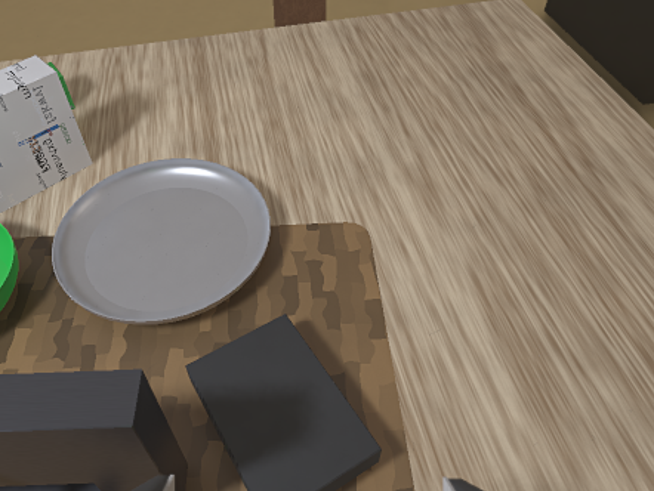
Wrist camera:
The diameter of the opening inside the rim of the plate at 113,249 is 161 mm.
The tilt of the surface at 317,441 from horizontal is 0°.
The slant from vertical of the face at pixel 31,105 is 0°.
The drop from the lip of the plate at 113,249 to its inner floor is 17 mm.
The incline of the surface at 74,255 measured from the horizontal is 26°.
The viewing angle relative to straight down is 40°.
